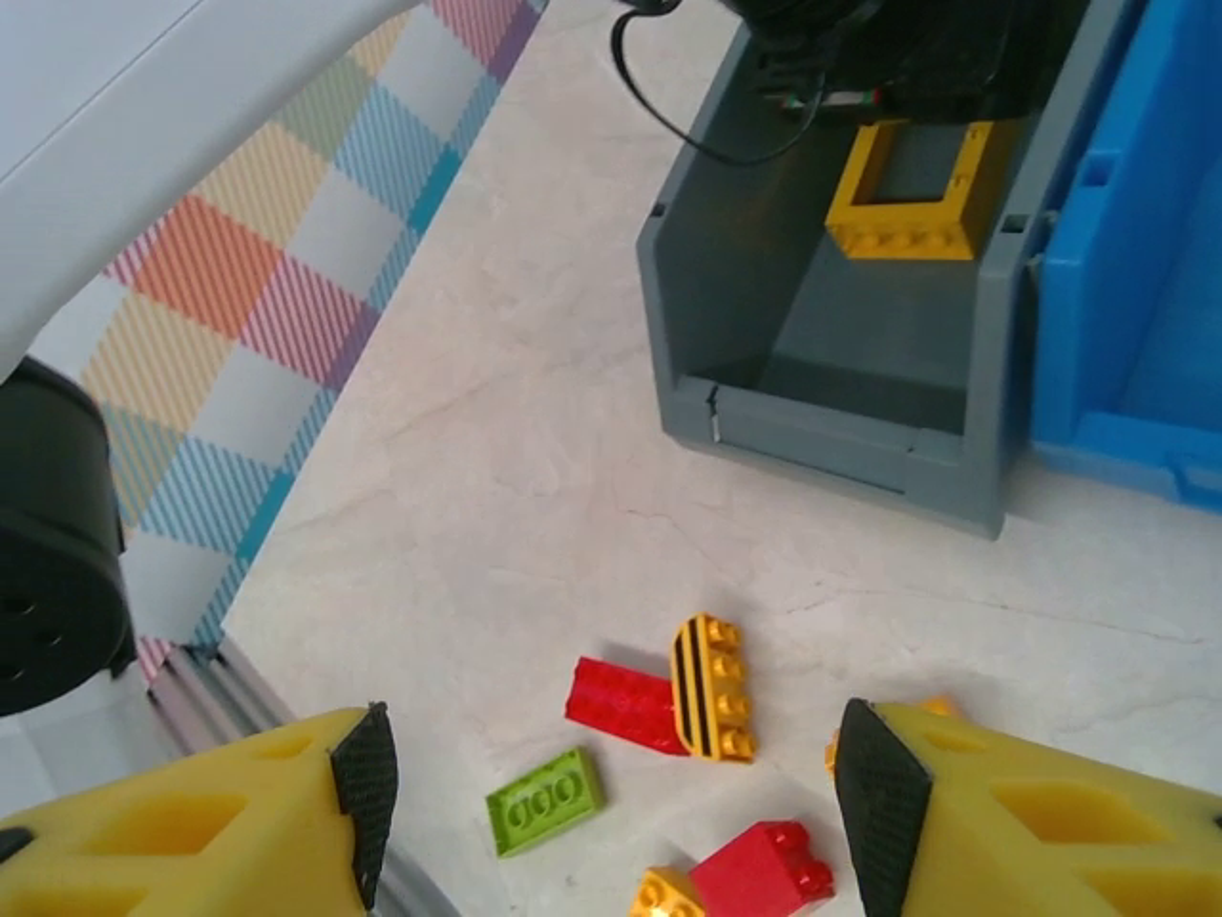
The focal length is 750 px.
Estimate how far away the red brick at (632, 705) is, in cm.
33.8
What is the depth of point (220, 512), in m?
0.658
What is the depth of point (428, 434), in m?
0.549
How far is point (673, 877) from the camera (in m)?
0.319
